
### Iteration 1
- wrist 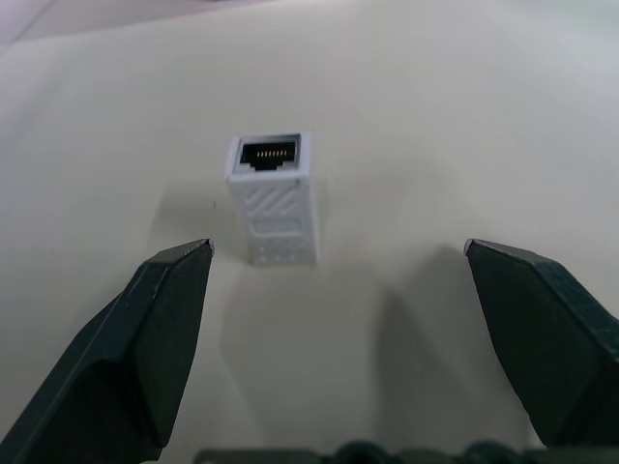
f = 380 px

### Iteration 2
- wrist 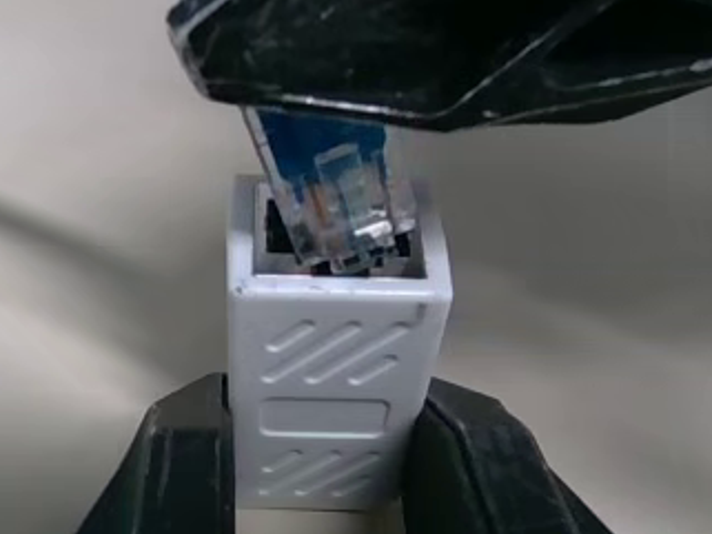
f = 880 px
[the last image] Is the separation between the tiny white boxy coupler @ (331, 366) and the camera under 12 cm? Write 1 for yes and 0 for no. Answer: 1
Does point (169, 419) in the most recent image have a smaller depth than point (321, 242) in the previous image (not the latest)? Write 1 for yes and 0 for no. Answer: 1
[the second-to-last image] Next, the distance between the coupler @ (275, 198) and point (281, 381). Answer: About 4.3 cm.
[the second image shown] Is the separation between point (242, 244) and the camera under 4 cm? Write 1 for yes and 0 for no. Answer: 0
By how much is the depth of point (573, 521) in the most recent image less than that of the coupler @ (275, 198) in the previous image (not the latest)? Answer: 2.5 cm.
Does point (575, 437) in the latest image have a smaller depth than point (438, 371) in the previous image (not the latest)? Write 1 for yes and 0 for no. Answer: 0
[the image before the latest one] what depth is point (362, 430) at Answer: About 8.0 cm.
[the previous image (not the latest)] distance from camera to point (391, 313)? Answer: About 9.5 cm.
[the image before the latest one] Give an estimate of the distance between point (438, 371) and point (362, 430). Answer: About 2.2 cm.
